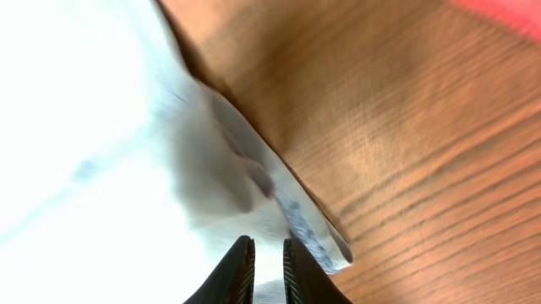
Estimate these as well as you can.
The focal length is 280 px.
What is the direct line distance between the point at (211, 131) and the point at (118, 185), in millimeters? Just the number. 52
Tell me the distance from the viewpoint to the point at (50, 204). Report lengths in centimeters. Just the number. 13.0
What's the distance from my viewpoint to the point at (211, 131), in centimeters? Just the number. 11.1
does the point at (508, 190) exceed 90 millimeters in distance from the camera yes
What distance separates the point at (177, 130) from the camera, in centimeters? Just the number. 11.1
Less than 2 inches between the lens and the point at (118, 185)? no
